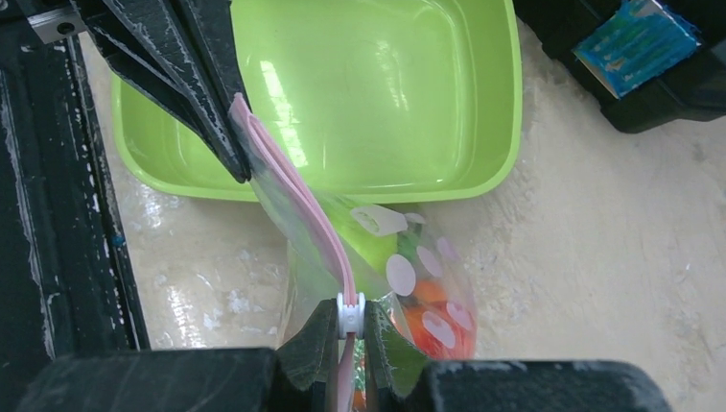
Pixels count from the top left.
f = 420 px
The camera sees the strip @ x=295, y=195 at a depth of 14.6 centimeters.
Straight-line distance, the strip @ x=295, y=195 to the white zip slider @ x=352, y=315: 4.5 centimeters.
Of the white zip slider @ x=352, y=315 and pixel x=547, y=201, the more distant from the viewpoint is pixel x=547, y=201.
Of pixel x=90, y=304 and pixel x=653, y=242, the more distant from the viewpoint is pixel x=653, y=242.
Measured from the camera, pixel x=45, y=74 is 41.3 centimeters away.
The camera's distance to pixel x=213, y=6 comes out to 13.4 centimeters.
